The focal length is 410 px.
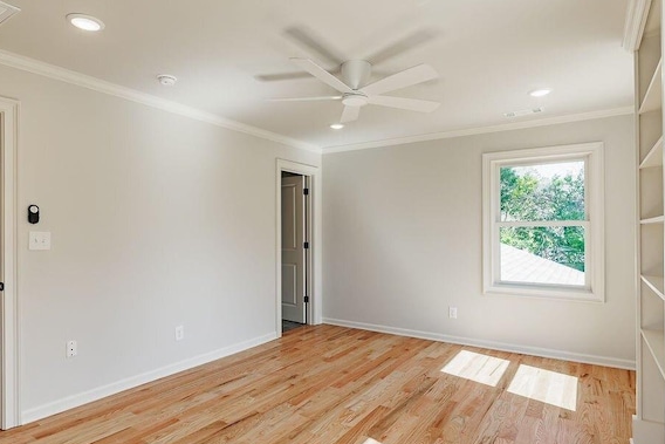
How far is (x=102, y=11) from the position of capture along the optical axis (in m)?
2.14

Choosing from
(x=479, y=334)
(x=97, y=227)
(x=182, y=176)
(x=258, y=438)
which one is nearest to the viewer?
(x=258, y=438)

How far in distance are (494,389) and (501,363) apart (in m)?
0.70

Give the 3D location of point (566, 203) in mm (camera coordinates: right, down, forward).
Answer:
(2357, -187, 4124)

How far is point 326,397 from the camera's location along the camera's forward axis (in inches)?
122

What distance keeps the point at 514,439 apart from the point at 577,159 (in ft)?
9.31

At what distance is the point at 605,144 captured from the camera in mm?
3855

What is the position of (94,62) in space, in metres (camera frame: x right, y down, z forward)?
(-1.61, -1.08, 2.77)

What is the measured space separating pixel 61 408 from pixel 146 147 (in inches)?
81.9

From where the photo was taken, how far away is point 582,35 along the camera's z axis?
2425 mm

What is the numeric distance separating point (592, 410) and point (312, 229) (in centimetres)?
359

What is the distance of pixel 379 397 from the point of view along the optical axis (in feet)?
10.2

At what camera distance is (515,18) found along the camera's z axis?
2.23 metres

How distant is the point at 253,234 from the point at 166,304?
123 centimetres

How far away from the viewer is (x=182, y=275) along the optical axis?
3726 millimetres

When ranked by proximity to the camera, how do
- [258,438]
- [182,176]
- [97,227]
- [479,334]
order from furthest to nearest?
[479,334], [182,176], [97,227], [258,438]

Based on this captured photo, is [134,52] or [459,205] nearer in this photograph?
[134,52]

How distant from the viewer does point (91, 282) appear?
306cm

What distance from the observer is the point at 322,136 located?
486cm

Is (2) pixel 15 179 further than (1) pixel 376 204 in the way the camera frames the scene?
No

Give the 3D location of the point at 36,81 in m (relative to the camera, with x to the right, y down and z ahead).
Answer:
(-2.02, -0.96, 2.79)

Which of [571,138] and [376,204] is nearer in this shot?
[571,138]

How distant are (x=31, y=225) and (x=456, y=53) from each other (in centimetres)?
303
